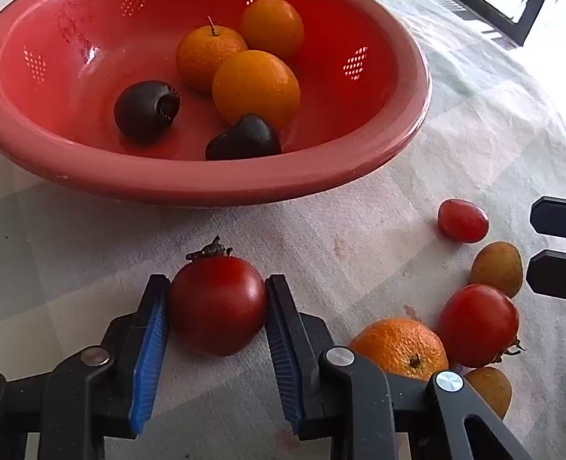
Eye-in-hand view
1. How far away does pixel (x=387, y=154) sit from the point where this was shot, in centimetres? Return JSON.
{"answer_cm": 9.9}
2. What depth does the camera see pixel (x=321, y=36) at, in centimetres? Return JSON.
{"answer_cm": 18.3}
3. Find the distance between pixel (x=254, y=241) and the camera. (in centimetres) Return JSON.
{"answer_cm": 14.5}
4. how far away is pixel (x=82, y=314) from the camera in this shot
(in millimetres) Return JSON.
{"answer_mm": 114}
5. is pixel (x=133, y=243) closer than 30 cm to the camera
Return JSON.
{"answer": true}
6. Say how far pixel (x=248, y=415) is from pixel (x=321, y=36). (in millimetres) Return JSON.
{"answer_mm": 185}
